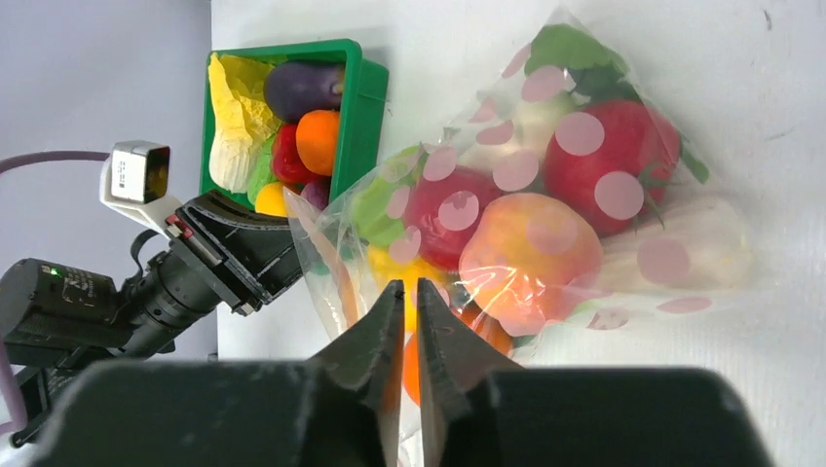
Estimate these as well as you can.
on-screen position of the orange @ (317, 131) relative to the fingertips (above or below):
above
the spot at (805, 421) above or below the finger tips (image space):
below
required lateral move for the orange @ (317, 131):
left
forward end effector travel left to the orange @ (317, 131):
28.3 centimetres
